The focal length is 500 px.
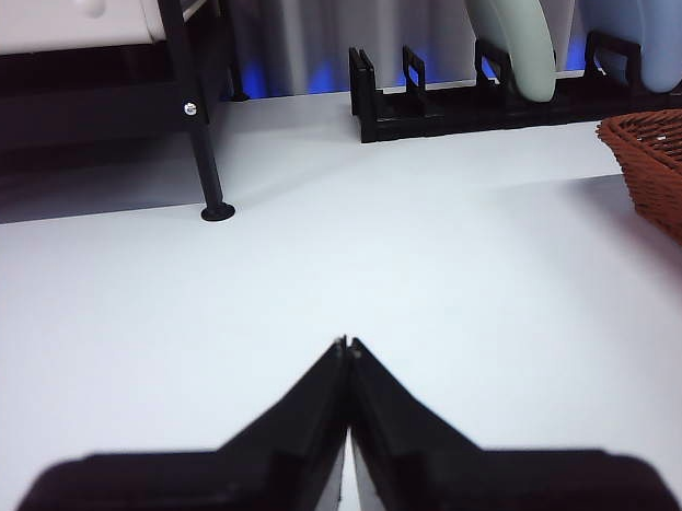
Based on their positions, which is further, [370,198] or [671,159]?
[370,198]

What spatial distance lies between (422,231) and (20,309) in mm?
286

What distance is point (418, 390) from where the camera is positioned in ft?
0.840

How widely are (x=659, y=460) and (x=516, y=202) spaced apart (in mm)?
241

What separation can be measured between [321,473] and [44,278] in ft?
1.142

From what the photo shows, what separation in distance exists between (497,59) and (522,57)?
0.149 feet

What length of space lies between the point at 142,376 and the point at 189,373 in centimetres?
2.6

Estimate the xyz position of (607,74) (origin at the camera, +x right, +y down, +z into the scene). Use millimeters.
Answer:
(332, -226, 620)

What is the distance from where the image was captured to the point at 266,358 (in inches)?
11.10

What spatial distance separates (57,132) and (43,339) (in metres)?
0.147

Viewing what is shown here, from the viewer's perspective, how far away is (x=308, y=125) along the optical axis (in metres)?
0.619

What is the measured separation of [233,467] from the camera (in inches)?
2.15

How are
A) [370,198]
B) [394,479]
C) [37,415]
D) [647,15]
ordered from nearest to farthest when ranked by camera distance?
1. [394,479]
2. [37,415]
3. [370,198]
4. [647,15]

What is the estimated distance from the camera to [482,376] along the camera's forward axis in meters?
0.261

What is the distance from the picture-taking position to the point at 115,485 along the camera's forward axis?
0.053 m

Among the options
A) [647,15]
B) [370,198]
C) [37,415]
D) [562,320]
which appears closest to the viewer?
[37,415]

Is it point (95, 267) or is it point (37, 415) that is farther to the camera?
point (95, 267)

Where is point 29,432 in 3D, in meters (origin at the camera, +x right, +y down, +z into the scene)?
(-0.154, 0.088, 0.249)

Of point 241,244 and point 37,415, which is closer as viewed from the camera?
point 37,415

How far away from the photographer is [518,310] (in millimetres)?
302

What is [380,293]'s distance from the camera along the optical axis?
0.325 metres

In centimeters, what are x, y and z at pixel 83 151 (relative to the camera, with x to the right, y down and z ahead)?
(-29.8, -12.1, 58.3)

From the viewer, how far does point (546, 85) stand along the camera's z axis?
21.03 inches
